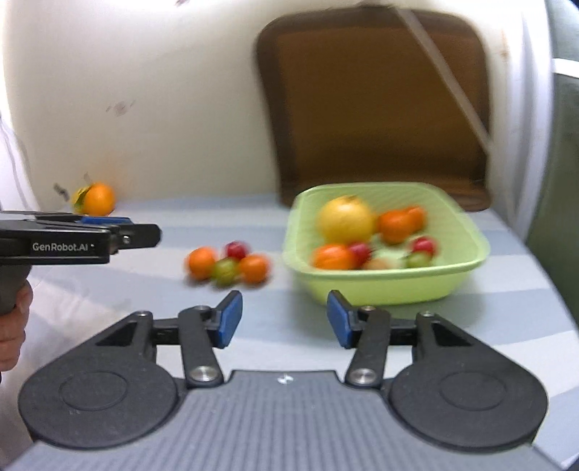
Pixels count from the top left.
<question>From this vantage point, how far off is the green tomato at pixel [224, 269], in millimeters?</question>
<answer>256 mm</answer>
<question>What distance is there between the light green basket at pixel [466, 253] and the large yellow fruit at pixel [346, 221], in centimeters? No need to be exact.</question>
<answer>12 cm</answer>
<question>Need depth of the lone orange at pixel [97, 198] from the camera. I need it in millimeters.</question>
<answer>450 mm</answer>
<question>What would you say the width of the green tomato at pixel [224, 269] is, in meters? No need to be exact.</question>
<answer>0.03 m</answer>
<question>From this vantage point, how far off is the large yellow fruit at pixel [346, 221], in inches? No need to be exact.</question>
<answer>10 in</answer>
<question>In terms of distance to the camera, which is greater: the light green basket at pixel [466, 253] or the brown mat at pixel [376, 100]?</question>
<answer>the brown mat</answer>
